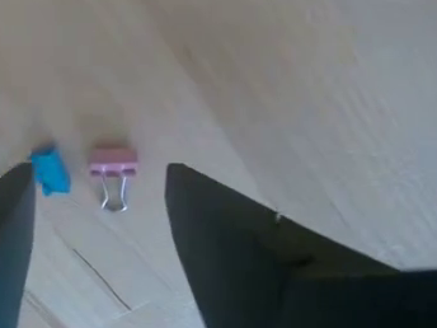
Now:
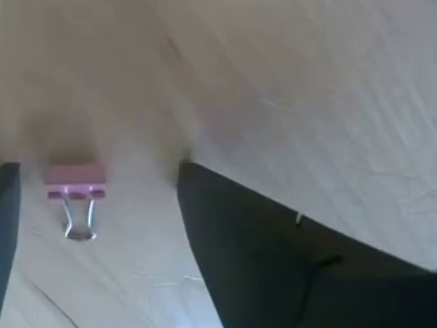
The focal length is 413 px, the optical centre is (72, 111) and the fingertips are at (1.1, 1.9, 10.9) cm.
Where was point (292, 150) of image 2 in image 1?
[283, 135]
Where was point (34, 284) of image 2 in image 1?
[74, 248]
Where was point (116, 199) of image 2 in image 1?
[144, 176]
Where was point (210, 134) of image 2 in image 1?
[218, 120]
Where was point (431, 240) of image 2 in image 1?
[396, 208]
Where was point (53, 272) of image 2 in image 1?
[91, 238]
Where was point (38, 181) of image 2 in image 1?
[83, 162]
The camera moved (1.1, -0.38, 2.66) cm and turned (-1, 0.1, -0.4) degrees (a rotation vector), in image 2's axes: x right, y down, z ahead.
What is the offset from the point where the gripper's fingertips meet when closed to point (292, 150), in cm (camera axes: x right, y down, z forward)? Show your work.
In image 1: (283, 135)
Lens distortion: small
Without the rotation = (283, 135) rotated by (1, -0.1, 0.4) degrees = (282, 129)
Disparity in y = 129 - 150 = -21 px
Pixels from centre = 129 - 111 = 18 px
Depth = (focal length · move down - pixels from centre · move ahead) / disparity = (413 · (-0.38) - 18 · 2.66) / (-21) = (-156.94 - 47.88) / (-21) = -204.82 / (-21) = 9.8 cm
Right of the camera = (x - centre x) · depth / focal length = (292 - 72) · 9.8 / 413 = 5.2 cm
Down from the camera = (y - centre y) · depth / focal length = (150 - 111) · 9.8 / 413 = 0.9 cm
From the fingertips = (right, down, depth) - fingertips = (5.2, 0.9, 9.8) - (1.1, 1.9, 10.9) = (4.1, -1.0, -1.1) cm
Between the fingers? maybe
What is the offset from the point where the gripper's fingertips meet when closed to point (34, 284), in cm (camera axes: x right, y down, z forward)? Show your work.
In image 1: (74, 248)
Lens distortion: small
Without the rotation = (74, 248) rotated by (1, -0.1, 0.4) degrees = (72, 240)
Disparity in y = 240 - 284 = -44 px
Pixels from centre = 240 - 111 = 129 px
Depth = (focal length · move down - pixels from centre · move ahead) / disparity = (413 · (-0.38) - 129 · 2.66) / (-44) = (-156.94 - 343.14) / (-44) = -500.08 / (-44) = 11.4 cm
Right of the camera = (x - centre x) · depth / focal length = (34 - 72) · 11.4 / 413 = -1.0 cm
Down from the camera = (y - centre y) · depth / focal length = (284 - 111) · 11.4 / 413 = 4.8 cm
From the fingertips = (right, down, depth) - fingertips = (-1.0, 4.8, 11.4) - (1.1, 1.9, 10.9) = (-2.1, 2.9, 0.5) cm
Between the fingers? no
